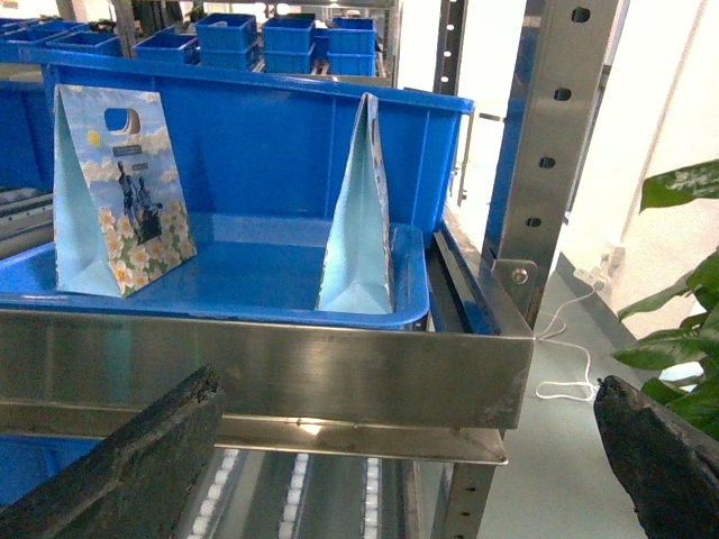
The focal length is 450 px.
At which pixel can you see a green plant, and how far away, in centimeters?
[680, 282], 100.6 centimeters

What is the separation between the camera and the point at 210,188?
50.8cm

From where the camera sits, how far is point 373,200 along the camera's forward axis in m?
0.307

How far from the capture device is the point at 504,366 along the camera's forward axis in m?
0.281

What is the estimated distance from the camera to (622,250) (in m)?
1.597

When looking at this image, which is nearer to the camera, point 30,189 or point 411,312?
point 411,312

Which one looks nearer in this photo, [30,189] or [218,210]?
[218,210]

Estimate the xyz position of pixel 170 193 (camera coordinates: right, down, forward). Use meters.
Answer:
(-0.184, -0.079, 0.421)

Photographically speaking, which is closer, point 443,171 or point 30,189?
point 443,171

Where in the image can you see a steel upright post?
(551, 135)

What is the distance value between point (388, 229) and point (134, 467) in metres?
0.268

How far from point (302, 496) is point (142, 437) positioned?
868mm

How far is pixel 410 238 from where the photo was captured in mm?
460

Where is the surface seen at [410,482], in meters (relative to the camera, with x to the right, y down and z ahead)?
(0.084, 0.392, 0.861)

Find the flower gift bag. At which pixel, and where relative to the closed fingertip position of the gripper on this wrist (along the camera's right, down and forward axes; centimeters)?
(125, 191), offset (-20.3, -9.3, 26.0)

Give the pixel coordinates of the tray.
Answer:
(226, 297)

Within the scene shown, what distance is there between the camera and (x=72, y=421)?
0.983ft

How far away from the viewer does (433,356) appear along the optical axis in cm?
27.9

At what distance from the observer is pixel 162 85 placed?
466 mm

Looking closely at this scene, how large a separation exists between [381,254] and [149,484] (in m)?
0.254

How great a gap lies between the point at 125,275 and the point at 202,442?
30.7 cm
